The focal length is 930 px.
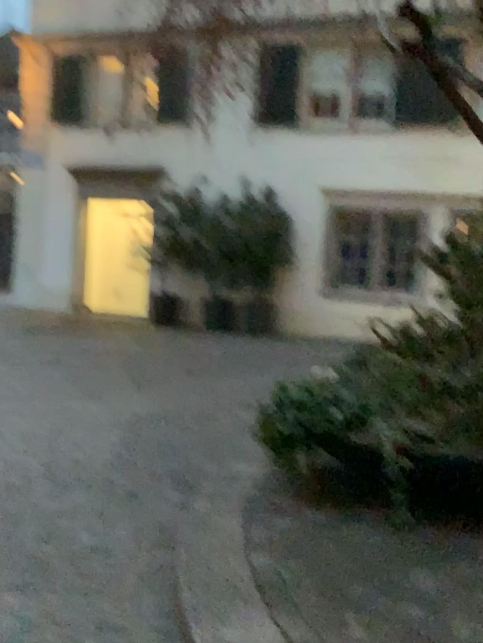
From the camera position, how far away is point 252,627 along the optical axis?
3078 mm

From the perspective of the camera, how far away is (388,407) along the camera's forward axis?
15.8 ft

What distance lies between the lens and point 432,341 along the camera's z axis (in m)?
5.02

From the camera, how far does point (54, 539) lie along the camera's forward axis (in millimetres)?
4179

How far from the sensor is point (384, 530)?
441cm

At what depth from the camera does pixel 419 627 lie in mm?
3123

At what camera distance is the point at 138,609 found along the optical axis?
11.5 ft

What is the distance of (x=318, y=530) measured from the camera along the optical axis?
4322 millimetres

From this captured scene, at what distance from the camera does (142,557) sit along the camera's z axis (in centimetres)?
406
